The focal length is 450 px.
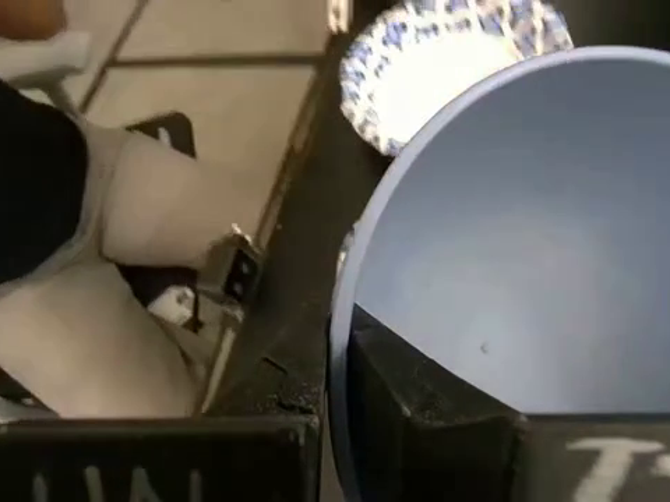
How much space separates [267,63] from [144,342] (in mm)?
1467

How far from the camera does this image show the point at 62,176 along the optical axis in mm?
696

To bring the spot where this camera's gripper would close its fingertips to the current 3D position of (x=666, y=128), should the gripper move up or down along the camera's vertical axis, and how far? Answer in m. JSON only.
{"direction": "up", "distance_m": 0.052}

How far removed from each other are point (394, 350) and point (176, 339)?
786 mm

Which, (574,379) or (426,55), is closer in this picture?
(574,379)

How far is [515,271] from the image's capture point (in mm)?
152

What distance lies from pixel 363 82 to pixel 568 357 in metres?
0.33

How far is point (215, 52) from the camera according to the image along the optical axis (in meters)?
2.00

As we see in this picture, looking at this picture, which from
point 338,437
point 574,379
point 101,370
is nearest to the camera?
point 338,437

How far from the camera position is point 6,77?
2.594 feet

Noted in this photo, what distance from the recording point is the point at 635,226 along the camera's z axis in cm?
14.8

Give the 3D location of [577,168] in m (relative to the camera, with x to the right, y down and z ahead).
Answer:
(0.071, -0.025, 0.140)

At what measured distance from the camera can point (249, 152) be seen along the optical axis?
1687mm

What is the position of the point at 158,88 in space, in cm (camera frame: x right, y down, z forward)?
(-81.7, -75.1, 202.7)

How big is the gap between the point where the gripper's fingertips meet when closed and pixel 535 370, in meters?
0.08

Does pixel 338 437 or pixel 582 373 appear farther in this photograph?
pixel 582 373

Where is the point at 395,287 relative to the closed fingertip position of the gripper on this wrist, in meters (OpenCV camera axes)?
(0.016, -0.007, 0.026)

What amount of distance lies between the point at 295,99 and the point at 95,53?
54.33 inches

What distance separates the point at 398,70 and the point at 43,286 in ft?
2.11

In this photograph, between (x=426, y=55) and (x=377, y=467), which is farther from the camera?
(x=426, y=55)

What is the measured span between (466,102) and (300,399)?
0.08m

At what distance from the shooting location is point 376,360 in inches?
2.98

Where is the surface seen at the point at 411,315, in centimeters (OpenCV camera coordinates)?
(2.3, 2.0, 14.0)

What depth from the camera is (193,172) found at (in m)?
0.83

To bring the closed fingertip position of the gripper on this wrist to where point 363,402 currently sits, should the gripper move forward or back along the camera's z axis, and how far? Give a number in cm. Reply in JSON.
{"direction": "back", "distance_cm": 2.9}

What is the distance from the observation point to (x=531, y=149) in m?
0.13

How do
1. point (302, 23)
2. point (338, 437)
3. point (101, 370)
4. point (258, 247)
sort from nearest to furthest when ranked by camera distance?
point (338, 437) < point (258, 247) < point (101, 370) < point (302, 23)
